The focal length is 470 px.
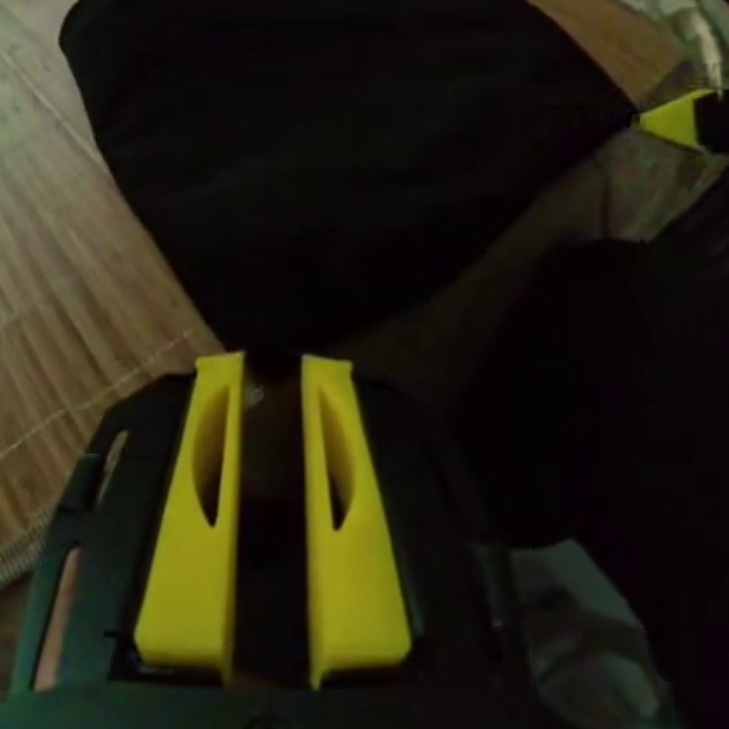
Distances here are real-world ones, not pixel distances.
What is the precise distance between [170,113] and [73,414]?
0.591 ft

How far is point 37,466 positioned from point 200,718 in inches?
6.88

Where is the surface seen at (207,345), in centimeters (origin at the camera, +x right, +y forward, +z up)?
(-7.1, 20.7, 0.9)

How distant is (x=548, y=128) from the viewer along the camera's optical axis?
10.74 inches

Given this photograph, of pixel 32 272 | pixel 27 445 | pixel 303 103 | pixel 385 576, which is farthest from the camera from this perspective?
pixel 303 103

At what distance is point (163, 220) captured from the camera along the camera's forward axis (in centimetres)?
21.5

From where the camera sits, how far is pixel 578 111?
28.4cm

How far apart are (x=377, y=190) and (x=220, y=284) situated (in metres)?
0.090

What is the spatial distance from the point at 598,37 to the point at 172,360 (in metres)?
0.533

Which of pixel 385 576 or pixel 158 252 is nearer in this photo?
pixel 385 576

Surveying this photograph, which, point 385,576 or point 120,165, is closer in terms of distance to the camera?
point 385,576

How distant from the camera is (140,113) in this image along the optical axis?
0.236 meters

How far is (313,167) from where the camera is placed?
23.2 cm

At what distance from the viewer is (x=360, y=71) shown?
271mm

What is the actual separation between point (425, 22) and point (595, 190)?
177mm

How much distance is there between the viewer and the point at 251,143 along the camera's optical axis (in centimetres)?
23.6

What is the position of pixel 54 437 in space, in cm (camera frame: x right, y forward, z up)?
(-13.4, 17.6, -3.2)

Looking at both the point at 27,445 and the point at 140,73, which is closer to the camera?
the point at 27,445

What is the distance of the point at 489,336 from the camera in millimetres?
299

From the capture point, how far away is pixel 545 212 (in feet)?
0.959

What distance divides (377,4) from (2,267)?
324mm

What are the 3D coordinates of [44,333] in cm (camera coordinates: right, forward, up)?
(-15.5, 19.6, 1.6)

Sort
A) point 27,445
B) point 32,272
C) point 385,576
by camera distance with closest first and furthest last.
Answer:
point 385,576 < point 27,445 < point 32,272
